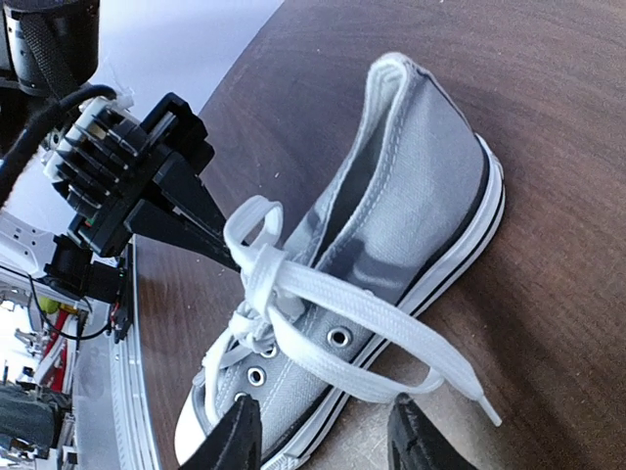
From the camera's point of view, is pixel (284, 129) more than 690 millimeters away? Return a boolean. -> False
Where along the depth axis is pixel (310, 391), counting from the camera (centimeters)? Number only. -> 12.6
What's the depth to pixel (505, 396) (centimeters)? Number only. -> 10.4
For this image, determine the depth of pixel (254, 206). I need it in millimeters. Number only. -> 137
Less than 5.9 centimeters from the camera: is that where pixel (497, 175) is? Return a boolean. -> False
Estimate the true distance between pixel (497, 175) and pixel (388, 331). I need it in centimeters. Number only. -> 7.8
